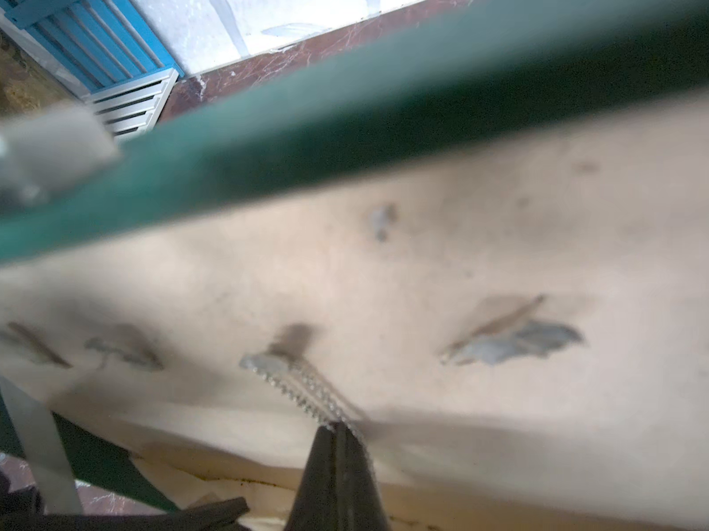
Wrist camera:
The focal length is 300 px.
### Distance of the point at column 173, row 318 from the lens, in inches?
Maybe 2.9 in.

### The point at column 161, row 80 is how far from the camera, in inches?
Roughly 17.9 in from the viewpoint.

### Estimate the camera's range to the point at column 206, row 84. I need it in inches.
I'd estimate 16.8 in.

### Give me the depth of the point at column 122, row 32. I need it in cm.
Roughly 42.4 cm.

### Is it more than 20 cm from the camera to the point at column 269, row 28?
yes

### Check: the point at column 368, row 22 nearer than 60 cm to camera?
yes

